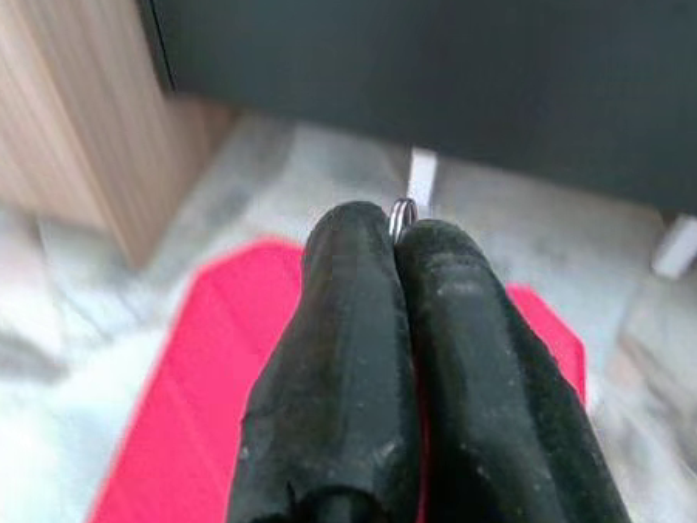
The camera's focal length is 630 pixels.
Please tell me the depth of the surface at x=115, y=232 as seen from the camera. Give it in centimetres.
84.5 centimetres

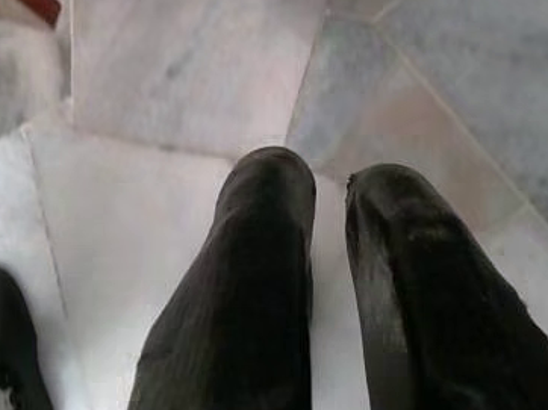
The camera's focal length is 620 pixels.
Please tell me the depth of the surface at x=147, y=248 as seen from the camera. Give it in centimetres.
66.5 centimetres

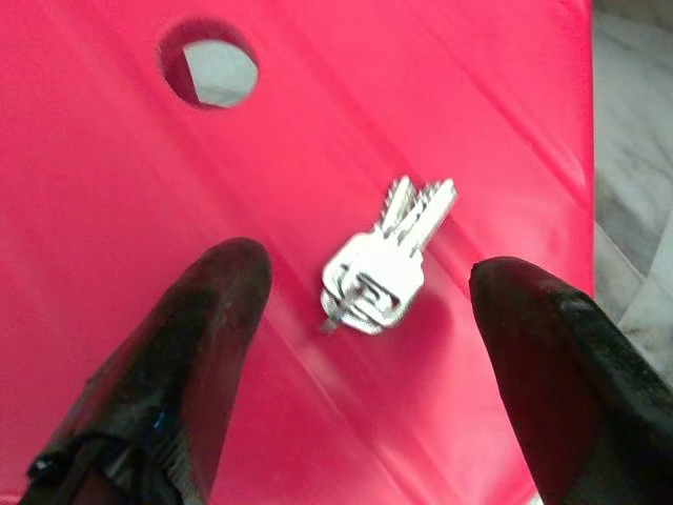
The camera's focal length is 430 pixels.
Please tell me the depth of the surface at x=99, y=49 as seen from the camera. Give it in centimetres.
12.1 centimetres

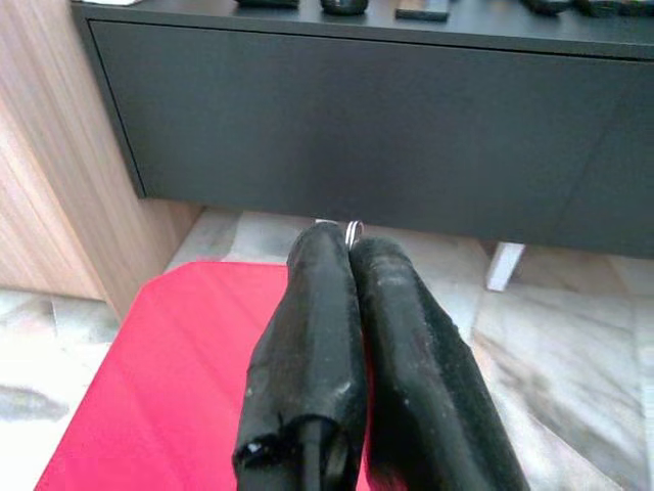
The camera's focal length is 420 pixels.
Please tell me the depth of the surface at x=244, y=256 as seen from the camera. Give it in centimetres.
99.6 centimetres

